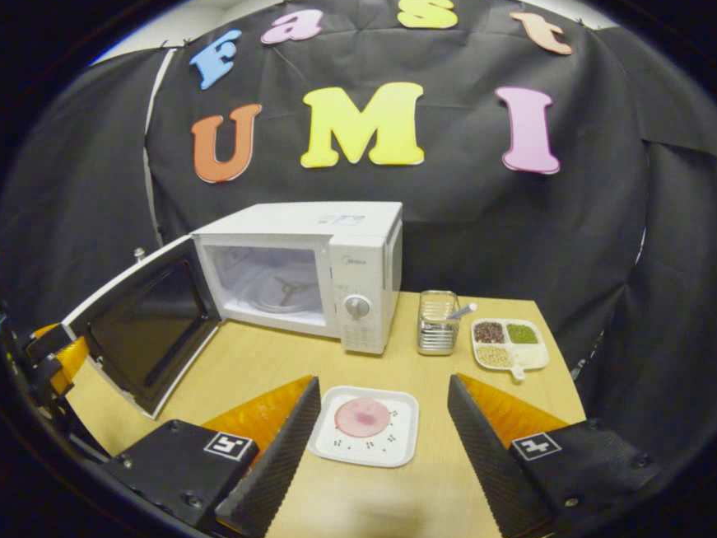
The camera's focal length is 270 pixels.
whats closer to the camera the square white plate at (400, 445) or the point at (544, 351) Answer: square white plate at (400, 445)
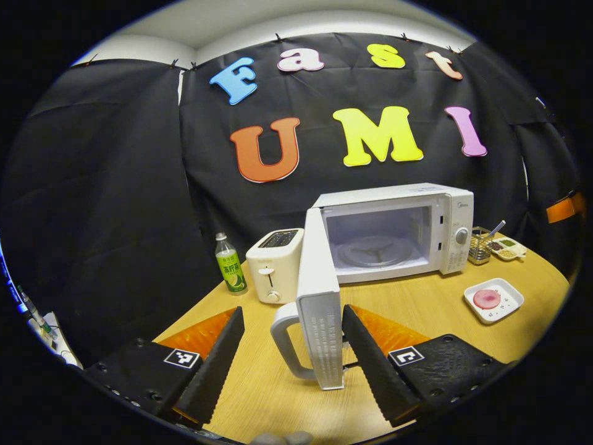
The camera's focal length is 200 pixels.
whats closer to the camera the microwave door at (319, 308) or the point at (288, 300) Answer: microwave door at (319, 308)
